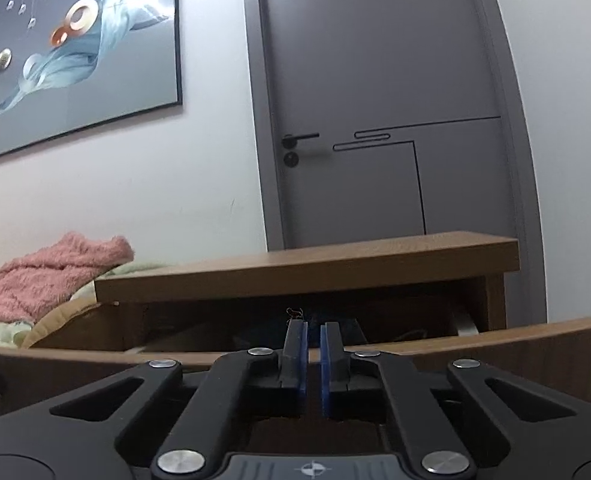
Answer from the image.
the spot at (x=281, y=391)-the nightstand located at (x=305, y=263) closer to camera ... spot at (x=281, y=391)
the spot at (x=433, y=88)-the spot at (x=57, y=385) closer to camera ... spot at (x=57, y=385)
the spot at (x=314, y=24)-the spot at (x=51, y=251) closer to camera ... spot at (x=51, y=251)
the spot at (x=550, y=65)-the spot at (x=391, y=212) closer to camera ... spot at (x=550, y=65)
